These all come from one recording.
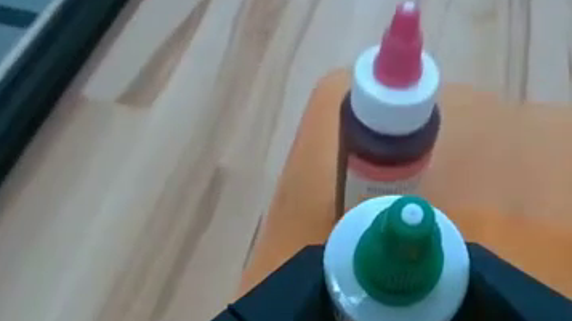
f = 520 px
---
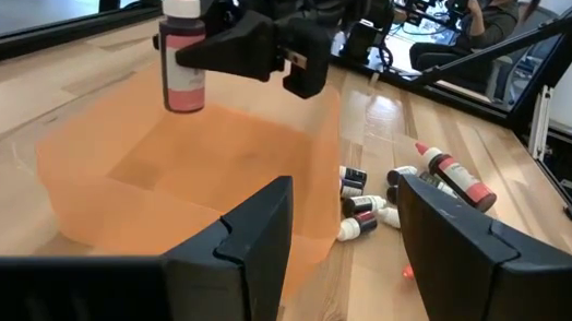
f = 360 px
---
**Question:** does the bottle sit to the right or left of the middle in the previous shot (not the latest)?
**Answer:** right

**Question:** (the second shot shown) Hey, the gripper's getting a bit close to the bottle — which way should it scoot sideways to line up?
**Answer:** left

